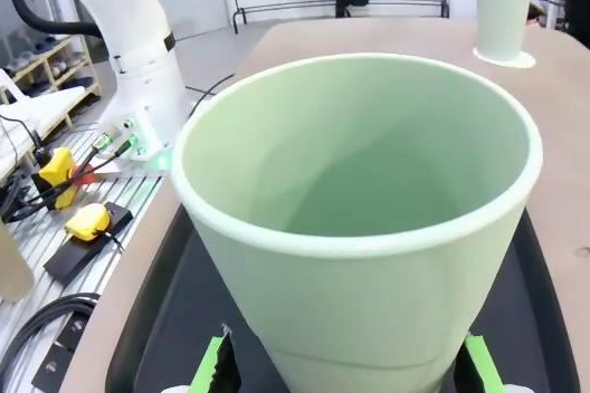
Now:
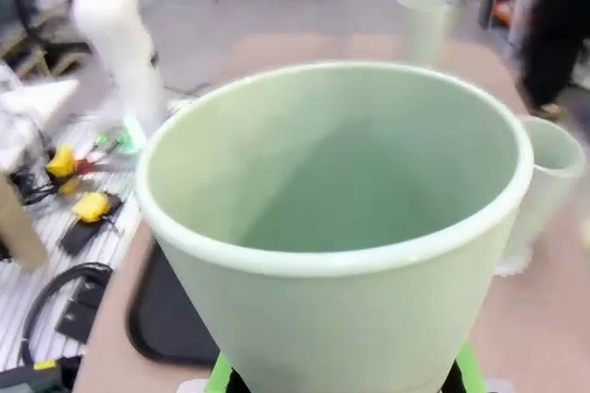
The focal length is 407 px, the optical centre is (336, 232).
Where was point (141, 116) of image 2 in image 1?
[155, 115]
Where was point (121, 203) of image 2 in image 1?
[131, 218]
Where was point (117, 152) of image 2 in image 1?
[124, 157]
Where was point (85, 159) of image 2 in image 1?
[85, 164]
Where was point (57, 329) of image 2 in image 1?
[36, 384]
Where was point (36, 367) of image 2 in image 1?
out of view
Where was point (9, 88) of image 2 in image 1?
[11, 101]
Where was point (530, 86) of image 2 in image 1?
hidden
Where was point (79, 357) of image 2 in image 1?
out of view
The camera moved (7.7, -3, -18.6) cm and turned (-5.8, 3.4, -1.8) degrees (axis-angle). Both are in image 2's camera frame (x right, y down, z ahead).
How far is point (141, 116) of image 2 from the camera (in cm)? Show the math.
In image 1: (155, 115)
Lens distortion: too large to triangulate
Depth by eye ~ 74.6 cm
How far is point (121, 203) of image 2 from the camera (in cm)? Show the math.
In image 1: (131, 218)
Lens distortion: too large to triangulate
Depth by eye ~ 69.8 cm
